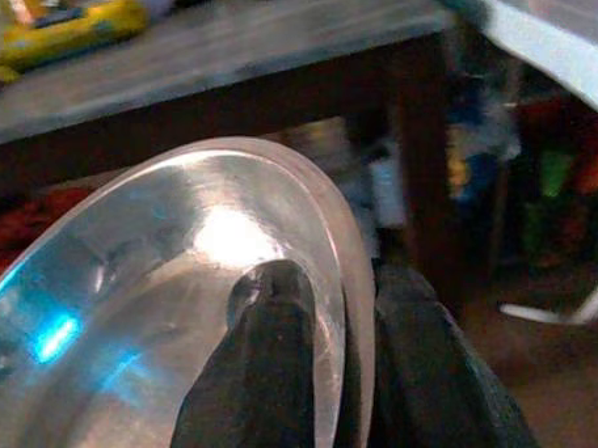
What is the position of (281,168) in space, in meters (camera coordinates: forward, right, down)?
(0.128, -0.004, -0.013)

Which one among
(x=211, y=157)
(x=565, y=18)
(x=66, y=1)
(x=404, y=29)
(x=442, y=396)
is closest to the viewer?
(x=442, y=396)

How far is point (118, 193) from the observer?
0.573 ft

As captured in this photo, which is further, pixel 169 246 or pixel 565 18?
pixel 565 18

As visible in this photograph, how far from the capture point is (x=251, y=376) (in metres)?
0.065

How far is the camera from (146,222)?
178mm

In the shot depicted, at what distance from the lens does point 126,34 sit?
92.1 cm

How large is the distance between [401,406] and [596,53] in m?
0.427

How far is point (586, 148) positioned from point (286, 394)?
109.6 centimetres

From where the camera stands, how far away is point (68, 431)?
0.541 feet

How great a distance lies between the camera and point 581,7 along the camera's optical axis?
49.4 cm

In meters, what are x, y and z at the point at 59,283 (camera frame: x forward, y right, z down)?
(0.183, -0.084, 0.021)

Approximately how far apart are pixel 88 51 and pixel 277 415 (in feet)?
3.215

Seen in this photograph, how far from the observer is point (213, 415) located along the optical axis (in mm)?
61

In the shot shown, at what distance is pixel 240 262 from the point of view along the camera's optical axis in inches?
6.40

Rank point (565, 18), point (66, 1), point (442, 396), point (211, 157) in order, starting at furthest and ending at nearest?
point (66, 1), point (565, 18), point (211, 157), point (442, 396)

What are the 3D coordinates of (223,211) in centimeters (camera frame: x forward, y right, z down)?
(16.2, -2.3, -0.4)

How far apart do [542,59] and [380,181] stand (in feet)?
2.071

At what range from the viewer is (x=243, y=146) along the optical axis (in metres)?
0.144

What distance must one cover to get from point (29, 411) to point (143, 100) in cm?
50.3

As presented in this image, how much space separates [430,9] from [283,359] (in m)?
0.623

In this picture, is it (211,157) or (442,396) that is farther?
(211,157)

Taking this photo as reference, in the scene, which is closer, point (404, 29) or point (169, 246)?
point (169, 246)
